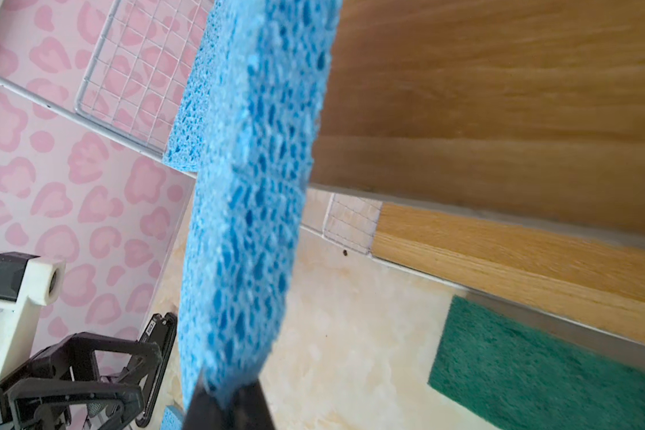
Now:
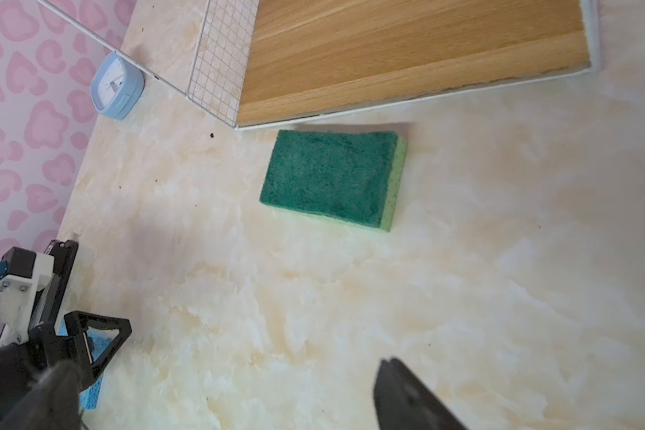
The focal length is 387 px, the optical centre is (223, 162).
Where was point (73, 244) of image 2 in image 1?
[172, 318]
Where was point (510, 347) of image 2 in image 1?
out of view
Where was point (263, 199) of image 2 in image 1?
[434, 384]
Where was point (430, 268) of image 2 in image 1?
out of view
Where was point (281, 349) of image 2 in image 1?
out of view
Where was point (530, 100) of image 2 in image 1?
out of view
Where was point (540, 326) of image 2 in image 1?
out of view
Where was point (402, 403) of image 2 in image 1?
on the gripper
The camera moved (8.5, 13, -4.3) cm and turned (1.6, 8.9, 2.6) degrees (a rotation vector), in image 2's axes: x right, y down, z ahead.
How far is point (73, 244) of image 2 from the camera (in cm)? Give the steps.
Match in image 1: (172, 318)
Lens distortion: small, but non-square pixels can throw off triangulation
Estimated depth ≈ 62.4 cm
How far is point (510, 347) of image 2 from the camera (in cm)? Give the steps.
Match in image 1: out of view, so can't triangulate
Estimated depth ≈ 22.4 cm
